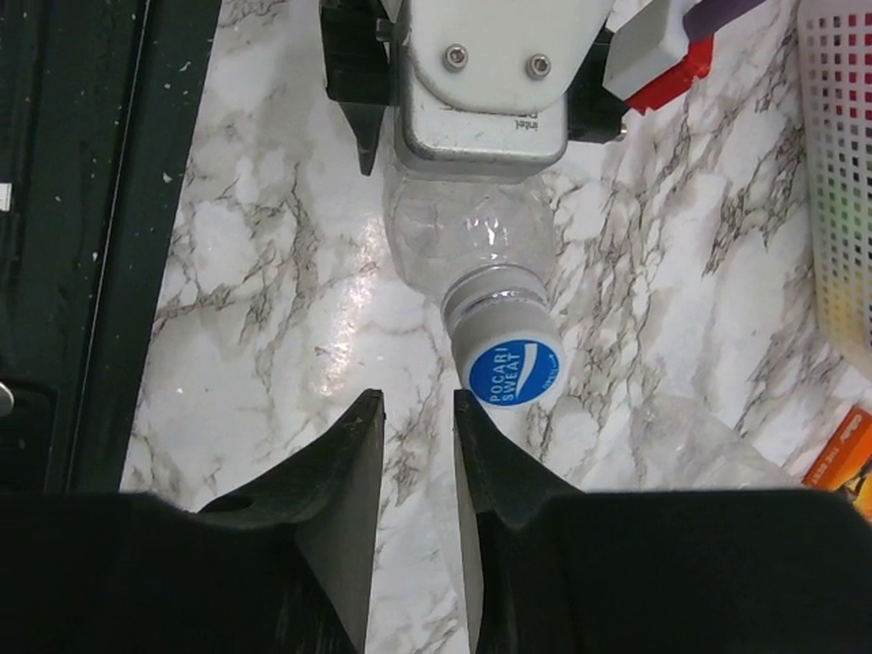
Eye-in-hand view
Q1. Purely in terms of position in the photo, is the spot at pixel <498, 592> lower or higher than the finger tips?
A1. Lower.

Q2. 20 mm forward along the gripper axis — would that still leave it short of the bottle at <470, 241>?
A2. Yep.

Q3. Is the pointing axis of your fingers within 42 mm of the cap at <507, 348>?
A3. Yep.

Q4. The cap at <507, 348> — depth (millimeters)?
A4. 138

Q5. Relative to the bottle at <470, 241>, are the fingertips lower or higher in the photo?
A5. Lower.

